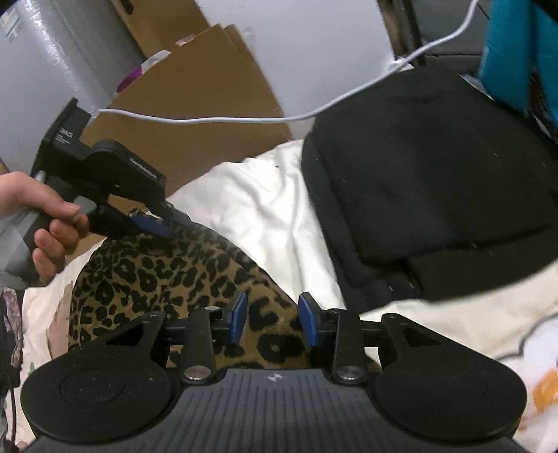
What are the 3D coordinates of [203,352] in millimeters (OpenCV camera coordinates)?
(-20, 33, 65)

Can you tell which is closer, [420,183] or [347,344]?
[347,344]

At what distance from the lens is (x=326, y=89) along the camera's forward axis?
1.202ft

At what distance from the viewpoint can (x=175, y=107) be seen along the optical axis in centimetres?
34.7

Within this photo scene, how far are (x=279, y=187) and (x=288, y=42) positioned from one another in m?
0.248

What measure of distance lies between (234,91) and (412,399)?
407 mm

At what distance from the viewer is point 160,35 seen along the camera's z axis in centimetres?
50.0

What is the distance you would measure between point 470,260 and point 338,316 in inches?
4.00

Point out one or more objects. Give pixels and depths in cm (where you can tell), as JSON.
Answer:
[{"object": "leopard-print garment", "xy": [167, 278]}, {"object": "foil-wrapped roll", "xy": [70, 45]}, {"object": "white cable", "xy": [243, 120]}, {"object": "black folded garment", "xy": [435, 181], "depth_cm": 18.0}, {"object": "white cloth", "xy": [258, 202], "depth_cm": 29.1}]

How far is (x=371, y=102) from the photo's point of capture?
0.280m

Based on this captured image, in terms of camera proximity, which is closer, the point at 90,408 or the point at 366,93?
the point at 90,408

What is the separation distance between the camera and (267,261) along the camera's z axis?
22.4cm

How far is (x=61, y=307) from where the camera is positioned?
0.348m

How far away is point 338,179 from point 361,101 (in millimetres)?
140

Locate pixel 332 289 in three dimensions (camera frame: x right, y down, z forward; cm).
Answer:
(3.9, 3.7, 17.6)

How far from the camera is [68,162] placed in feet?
0.528

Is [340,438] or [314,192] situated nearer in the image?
[340,438]

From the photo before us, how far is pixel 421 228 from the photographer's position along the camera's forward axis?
0.167 metres
